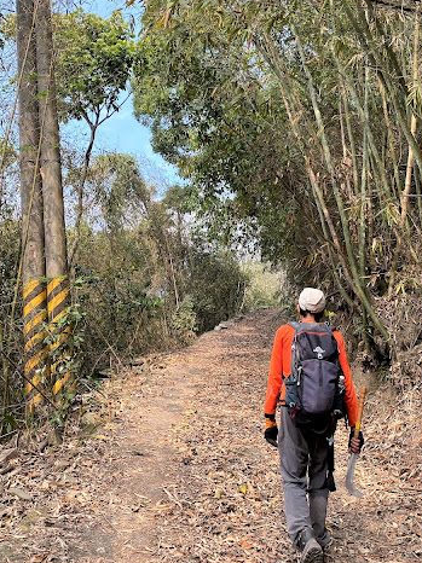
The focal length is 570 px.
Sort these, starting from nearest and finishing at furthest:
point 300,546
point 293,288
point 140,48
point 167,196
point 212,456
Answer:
1. point 300,546
2. point 212,456
3. point 140,48
4. point 293,288
5. point 167,196

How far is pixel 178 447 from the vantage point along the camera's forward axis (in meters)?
5.38

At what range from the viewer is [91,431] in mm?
5614

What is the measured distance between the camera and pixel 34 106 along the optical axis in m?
5.50

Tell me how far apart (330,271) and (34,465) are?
451 cm

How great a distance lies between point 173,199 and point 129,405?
9391 mm

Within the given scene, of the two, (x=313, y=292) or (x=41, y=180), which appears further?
(x=41, y=180)

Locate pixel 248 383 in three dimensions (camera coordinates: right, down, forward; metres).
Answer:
(0.55, 1.47, 8.40)

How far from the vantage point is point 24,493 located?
4.21 meters

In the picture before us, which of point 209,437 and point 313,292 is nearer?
point 313,292

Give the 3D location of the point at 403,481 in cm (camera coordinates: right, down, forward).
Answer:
(147, 152, 444)

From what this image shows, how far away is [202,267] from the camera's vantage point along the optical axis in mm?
16928

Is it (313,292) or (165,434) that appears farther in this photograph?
(165,434)

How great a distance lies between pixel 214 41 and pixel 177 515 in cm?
343

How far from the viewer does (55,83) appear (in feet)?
18.3

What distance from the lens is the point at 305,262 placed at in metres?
9.08

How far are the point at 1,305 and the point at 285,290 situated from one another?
29.6 ft

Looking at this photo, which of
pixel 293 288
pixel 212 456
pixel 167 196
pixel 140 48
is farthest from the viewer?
pixel 167 196

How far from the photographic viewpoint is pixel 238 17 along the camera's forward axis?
3.77 meters

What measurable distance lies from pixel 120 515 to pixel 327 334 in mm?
2026

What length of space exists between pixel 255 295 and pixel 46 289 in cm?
1637

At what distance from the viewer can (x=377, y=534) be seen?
3691mm

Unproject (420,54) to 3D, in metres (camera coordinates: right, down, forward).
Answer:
(1.93, -2.09, 5.12)
